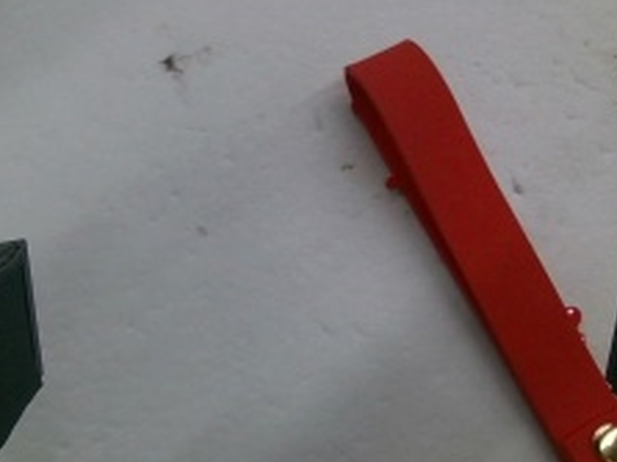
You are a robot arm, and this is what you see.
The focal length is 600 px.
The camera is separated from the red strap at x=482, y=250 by 0.132 m.
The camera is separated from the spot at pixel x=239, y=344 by 0.129 m.
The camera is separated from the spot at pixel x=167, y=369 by 0.125 m.
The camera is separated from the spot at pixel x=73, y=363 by 0.123 m.
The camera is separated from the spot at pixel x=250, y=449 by 0.122 m.
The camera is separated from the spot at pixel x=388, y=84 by 0.136 m.
